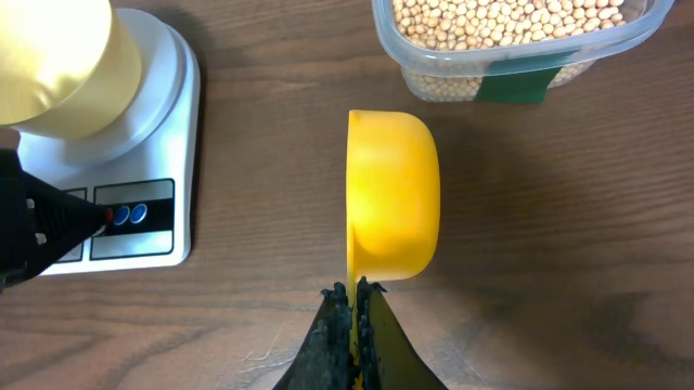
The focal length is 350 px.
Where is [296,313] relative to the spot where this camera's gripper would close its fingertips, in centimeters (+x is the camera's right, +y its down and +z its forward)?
(-3.1, 4.6, 14.0)

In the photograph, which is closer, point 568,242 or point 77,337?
point 568,242

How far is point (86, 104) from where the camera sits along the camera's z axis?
0.746 ft

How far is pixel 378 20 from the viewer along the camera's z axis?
21.2 centimetres

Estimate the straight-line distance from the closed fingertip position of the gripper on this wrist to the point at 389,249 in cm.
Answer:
2.5

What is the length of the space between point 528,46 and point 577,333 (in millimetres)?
167

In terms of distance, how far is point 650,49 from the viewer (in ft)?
0.83

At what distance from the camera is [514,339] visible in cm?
21.0

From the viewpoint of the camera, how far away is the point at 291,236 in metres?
0.25

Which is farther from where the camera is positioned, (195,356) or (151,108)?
(151,108)

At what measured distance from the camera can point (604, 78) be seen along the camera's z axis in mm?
252

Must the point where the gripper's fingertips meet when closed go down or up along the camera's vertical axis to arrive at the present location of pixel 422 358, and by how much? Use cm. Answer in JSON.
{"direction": "down", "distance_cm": 6.7}

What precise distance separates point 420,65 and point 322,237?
129mm

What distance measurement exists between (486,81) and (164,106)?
0.758 feet

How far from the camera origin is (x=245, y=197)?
26.7 cm

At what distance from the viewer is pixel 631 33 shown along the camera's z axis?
7.16 inches

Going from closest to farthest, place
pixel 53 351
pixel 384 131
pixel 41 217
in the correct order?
1. pixel 384 131
2. pixel 41 217
3. pixel 53 351

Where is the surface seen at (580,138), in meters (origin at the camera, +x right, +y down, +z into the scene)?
(0.164, -0.038, 0.241)

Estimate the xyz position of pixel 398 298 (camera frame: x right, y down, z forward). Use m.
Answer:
(0.036, 0.068, 0.228)

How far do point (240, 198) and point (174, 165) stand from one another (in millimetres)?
54

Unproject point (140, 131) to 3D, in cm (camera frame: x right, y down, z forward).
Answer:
(-15.2, -4.6, 26.2)

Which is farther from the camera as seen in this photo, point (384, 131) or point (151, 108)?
point (151, 108)

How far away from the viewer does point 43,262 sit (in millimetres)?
196

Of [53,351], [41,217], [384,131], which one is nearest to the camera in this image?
[384,131]

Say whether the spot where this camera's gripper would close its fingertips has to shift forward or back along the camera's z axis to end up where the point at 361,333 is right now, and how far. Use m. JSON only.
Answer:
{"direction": "back", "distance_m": 0.021}

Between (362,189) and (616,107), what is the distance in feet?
0.79
